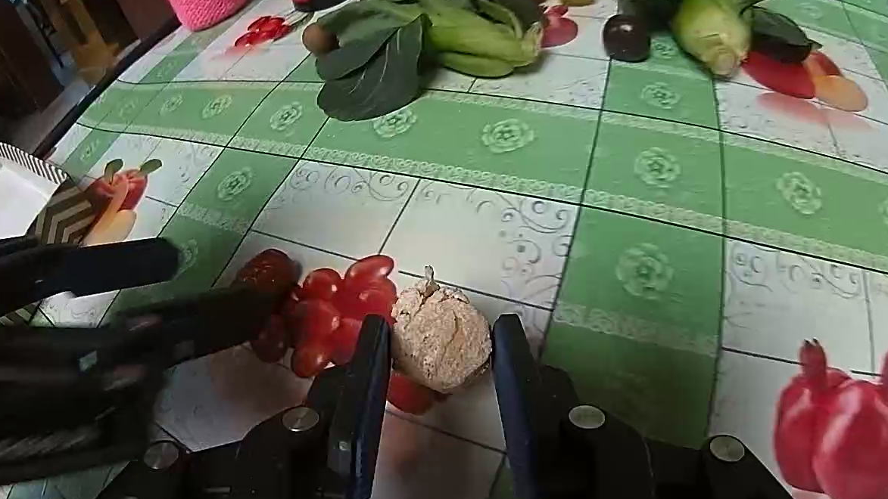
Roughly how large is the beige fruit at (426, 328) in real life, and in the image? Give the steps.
True size ~ 2.9 cm
Opposite edges: (397, 299), (474, 376)
Size in pixels = sqrt((474 - 397)**2 + (376 - 299)**2) = 109 px
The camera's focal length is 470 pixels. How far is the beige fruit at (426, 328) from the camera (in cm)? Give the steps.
Distance from the camera = focal length * true size / size in pixels = 470 * 2.9 / 109 = 12.5 cm
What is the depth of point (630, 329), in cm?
14.0
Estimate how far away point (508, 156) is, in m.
0.200
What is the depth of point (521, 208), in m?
0.181
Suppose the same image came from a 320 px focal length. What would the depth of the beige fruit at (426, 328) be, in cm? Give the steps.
Distance from the camera = focal length * true size / size in pixels = 320 * 2.9 / 109 = 8.5 cm
